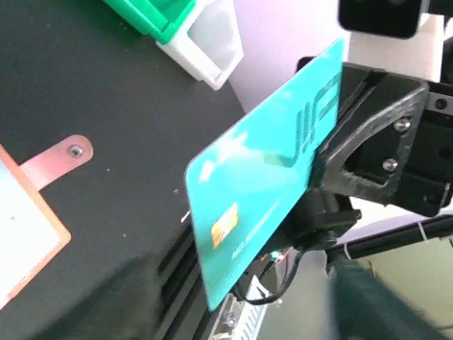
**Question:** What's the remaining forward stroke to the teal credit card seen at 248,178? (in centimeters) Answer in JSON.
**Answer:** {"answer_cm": 1.3}

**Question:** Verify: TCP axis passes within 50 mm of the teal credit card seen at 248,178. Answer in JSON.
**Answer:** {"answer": true}

